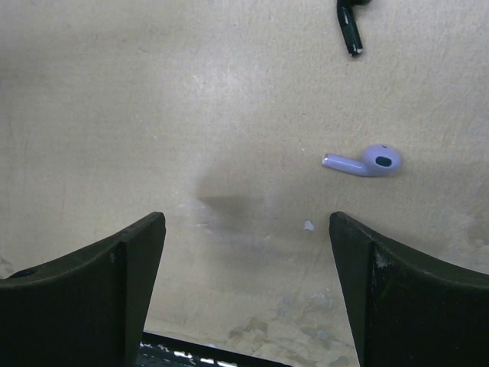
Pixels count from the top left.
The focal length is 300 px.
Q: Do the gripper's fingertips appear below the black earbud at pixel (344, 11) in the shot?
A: Yes.
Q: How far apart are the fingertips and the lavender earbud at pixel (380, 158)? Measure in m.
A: It's 0.069 m.
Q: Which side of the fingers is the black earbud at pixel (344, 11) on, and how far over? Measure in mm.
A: It's 40 mm right.
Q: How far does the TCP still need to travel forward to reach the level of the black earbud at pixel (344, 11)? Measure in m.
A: Approximately 0.050 m.
